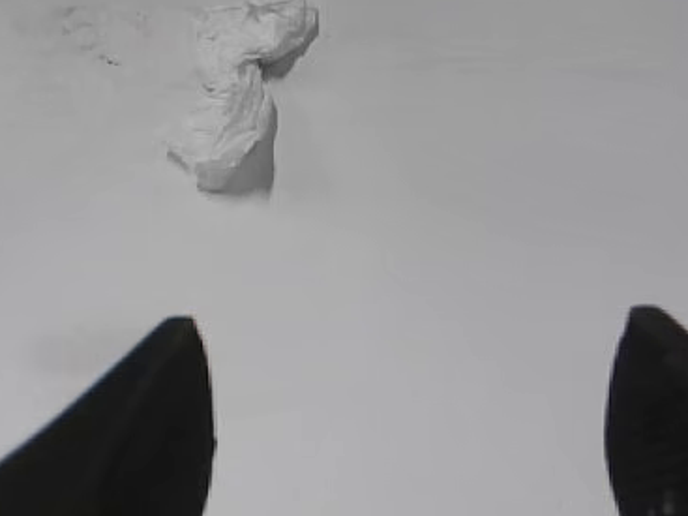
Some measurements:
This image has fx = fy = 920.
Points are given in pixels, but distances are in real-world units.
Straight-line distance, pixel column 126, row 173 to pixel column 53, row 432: 330 mm.
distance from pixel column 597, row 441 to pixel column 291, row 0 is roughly 256 mm
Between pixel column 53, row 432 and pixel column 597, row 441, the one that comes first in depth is pixel column 53, row 432.
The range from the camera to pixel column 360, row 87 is 448 mm.
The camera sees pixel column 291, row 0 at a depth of 453 mm.
